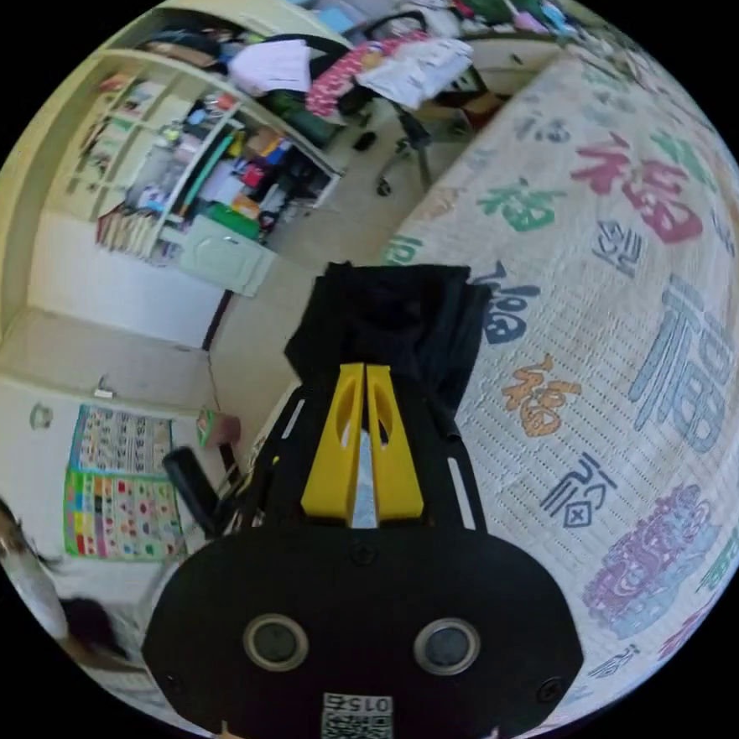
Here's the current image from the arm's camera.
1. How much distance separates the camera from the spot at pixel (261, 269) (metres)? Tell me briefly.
Maybe 1.46 meters.
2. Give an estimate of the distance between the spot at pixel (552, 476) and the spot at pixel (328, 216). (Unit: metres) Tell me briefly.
That's roughly 1.48 meters.
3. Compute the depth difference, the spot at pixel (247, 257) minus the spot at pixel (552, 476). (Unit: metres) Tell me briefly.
Just about 1.18 meters.
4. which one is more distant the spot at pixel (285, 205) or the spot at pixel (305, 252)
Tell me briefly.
The spot at pixel (285, 205).
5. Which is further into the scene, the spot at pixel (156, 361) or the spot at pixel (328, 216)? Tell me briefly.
The spot at pixel (156, 361) sits farther back.
